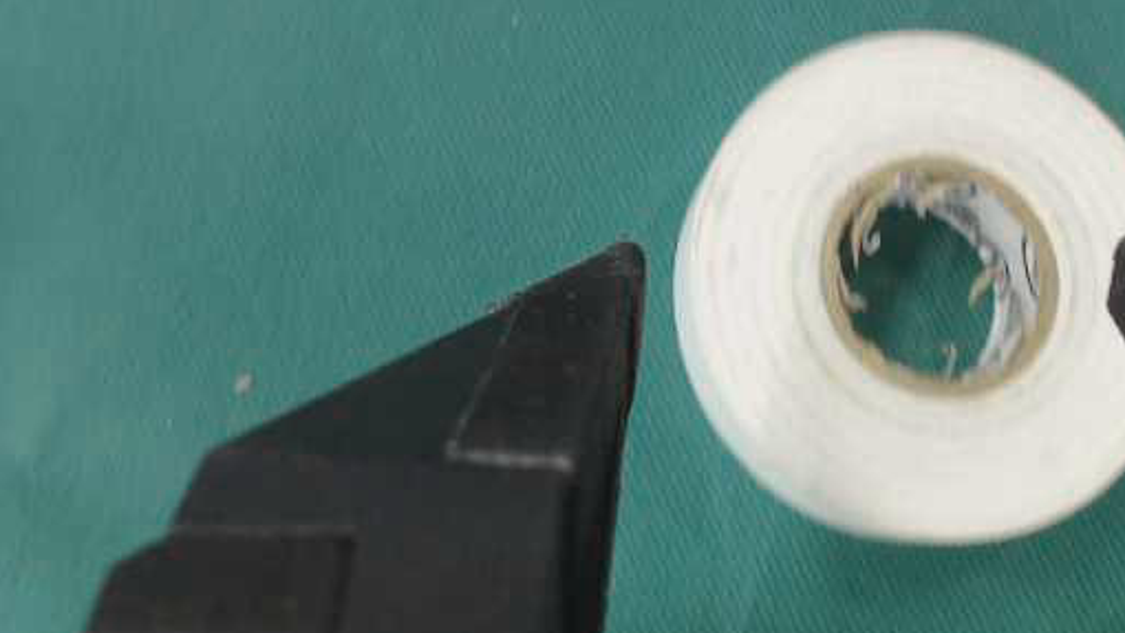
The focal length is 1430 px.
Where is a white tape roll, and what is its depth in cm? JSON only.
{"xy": [956, 129], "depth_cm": 22.1}
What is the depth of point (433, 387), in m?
0.109
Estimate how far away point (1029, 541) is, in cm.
22.6
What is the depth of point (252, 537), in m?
0.086
